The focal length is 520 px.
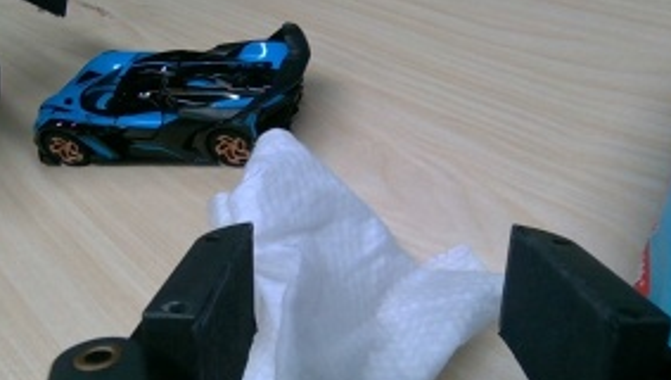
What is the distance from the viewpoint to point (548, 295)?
8.2cm

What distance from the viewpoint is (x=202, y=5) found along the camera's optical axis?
1.194 feet

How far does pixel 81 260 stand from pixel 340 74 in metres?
0.16

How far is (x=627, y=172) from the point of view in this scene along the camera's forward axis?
0.663ft

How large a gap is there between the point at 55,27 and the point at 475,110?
31.5cm

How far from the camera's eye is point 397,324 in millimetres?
157

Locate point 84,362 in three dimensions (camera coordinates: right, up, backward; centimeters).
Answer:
(-3.1, -2.1, -6.2)

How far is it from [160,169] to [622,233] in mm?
199

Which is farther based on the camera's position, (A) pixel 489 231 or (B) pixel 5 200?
(B) pixel 5 200

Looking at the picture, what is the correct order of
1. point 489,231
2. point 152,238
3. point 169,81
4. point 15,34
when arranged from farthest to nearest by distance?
point 15,34, point 169,81, point 152,238, point 489,231

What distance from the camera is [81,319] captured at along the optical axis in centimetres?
19.3

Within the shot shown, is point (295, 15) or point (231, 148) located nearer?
point (231, 148)

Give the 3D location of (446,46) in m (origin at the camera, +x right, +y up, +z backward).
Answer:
(0.059, 0.076, -0.281)

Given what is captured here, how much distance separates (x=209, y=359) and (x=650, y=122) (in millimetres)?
219

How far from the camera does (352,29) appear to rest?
310mm

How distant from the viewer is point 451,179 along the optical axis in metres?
0.21

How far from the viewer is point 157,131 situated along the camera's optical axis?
235 mm

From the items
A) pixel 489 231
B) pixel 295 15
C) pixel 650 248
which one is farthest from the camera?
pixel 295 15

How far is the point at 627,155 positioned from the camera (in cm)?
20.8

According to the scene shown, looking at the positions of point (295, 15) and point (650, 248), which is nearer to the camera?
point (650, 248)

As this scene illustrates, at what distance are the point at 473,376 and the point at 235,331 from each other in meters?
0.10

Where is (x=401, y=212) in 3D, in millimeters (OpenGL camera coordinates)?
(26, -9, -205)

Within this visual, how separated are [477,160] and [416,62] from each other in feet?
0.26
